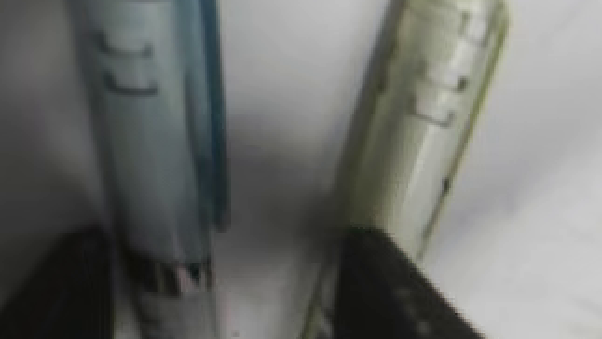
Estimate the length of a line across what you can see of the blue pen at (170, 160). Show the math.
Real size: about 1.5 cm
Edge pixels: (99, 174), (223, 151)
Size in the image = sqrt((223 - 99)^2 + (174 - 151)^2) = 126 px
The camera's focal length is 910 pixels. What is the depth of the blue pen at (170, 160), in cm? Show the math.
Depth = focal length * real size / size in the image = 910 * 1.5 / 126 = 10.8 cm
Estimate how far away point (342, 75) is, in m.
0.11
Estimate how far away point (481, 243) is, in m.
0.14
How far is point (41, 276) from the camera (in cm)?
10.1
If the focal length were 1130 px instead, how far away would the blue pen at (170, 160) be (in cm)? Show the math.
Depth = focal length * real size / size in the image = 1130 * 1.5 / 126 = 13.5 cm
